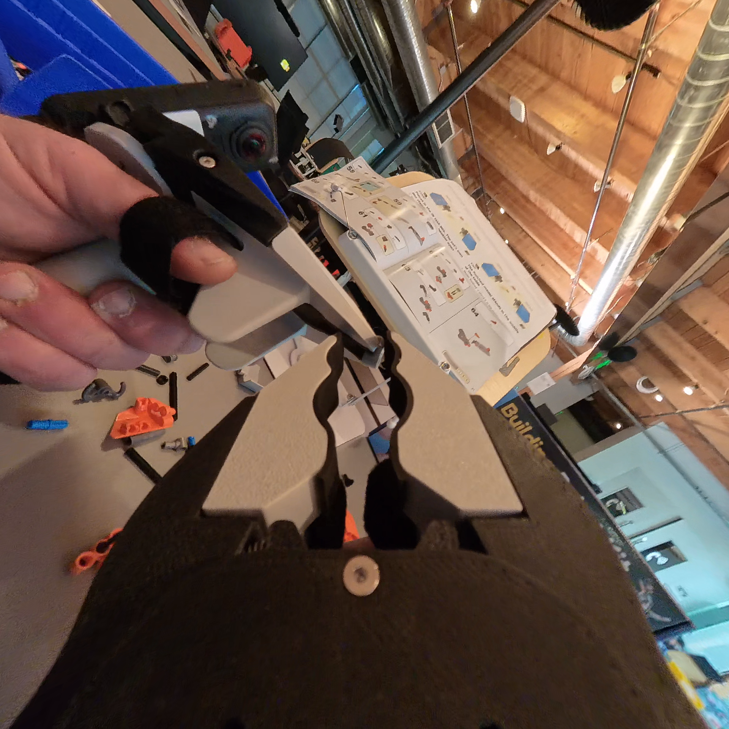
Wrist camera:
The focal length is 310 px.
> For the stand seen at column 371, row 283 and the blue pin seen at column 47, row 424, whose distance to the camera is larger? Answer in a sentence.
The stand lies farther out.
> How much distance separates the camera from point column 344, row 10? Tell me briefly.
185.3 inches or so.
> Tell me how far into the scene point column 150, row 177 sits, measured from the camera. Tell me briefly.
About 5.0 inches.
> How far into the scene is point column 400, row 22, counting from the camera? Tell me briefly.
Close to 152.0 inches.
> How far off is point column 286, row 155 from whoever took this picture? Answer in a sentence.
The depth is 95.3 inches.
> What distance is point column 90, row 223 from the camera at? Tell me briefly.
4.5 inches or so.
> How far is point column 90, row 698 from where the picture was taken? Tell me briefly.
Roughly 1.5 inches.
